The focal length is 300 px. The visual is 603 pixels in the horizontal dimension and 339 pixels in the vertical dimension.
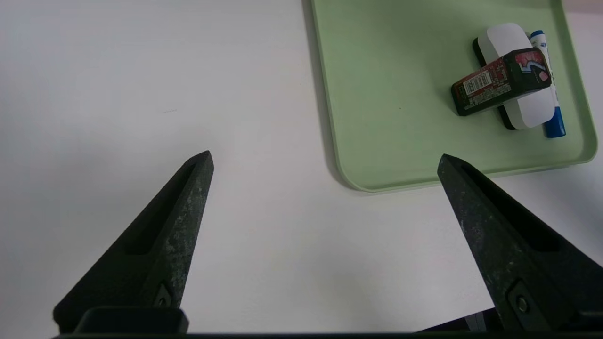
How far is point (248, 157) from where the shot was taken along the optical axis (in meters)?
0.276

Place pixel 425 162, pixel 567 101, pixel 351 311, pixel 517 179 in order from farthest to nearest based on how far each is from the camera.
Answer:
1. pixel 567 101
2. pixel 517 179
3. pixel 425 162
4. pixel 351 311

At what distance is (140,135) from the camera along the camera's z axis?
0.831 ft

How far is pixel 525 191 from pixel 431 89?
172mm

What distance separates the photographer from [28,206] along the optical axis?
8.79 inches

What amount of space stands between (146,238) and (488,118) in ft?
1.315

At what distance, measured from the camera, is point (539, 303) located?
7.1 cm

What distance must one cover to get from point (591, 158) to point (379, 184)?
1.041 ft

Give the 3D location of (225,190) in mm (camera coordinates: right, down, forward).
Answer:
(-66, 17, 266)

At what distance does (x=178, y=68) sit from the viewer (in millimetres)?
271

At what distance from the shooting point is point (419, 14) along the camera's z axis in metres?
0.361

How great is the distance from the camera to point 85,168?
23.8cm

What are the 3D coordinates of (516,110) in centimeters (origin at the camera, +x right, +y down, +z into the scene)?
(25.0, -7.0, 34.9)

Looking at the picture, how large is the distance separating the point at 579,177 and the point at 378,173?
301mm

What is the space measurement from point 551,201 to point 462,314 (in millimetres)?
192

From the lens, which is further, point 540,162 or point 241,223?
point 540,162

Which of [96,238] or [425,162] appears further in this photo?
[425,162]

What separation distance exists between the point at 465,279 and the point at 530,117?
20.3 centimetres

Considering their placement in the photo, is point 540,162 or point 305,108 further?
point 540,162

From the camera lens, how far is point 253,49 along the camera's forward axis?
295 mm

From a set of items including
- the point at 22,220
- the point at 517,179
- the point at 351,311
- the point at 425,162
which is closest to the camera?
the point at 22,220

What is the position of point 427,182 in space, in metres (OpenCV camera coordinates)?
(0.133, 0.012, 0.317)

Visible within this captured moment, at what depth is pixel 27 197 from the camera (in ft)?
0.735
